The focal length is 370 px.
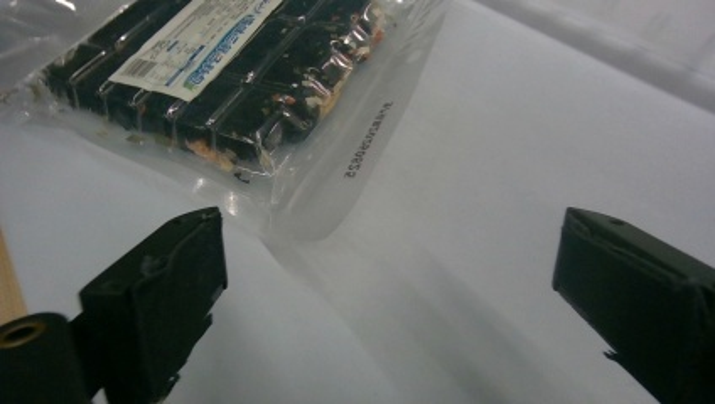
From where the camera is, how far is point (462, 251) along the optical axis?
0.486 ft

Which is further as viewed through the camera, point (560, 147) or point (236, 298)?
point (560, 147)

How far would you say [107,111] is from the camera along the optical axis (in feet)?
0.649

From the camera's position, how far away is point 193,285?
0.244ft

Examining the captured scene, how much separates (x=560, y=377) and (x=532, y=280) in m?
0.034

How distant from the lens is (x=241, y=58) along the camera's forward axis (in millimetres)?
196

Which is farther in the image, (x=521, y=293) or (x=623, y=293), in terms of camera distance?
(x=521, y=293)

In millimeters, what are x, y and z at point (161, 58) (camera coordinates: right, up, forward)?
(-109, 80, 203)

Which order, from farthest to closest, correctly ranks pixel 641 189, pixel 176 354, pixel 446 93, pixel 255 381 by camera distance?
pixel 446 93, pixel 641 189, pixel 255 381, pixel 176 354

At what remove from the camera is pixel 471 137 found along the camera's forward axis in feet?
0.582

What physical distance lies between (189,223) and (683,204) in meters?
0.184

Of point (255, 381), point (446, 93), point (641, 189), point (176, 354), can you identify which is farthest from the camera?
point (446, 93)

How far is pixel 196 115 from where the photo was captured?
0.576 feet

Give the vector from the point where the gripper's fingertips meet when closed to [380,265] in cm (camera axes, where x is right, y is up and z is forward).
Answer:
(0.1, -1.9, 3.6)

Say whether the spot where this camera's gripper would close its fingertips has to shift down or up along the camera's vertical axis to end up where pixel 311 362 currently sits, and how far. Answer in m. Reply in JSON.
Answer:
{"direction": "down", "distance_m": 0.052}

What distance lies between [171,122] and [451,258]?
0.145 metres

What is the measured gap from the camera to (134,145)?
0.192m

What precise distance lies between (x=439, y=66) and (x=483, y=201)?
0.291 feet

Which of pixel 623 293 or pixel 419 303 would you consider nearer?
pixel 623 293

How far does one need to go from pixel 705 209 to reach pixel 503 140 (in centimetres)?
8.3

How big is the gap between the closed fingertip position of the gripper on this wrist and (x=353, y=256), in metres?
0.044

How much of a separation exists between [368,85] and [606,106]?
120 mm

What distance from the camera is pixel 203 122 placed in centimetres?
17.3

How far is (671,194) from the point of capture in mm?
152

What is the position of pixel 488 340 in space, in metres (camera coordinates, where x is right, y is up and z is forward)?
(0.047, -0.050, 0.130)

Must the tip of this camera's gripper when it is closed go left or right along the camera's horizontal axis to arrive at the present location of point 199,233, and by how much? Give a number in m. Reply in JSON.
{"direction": "left", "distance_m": 0.042}

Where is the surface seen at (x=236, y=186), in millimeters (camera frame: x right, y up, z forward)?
(-57, 7, 175)
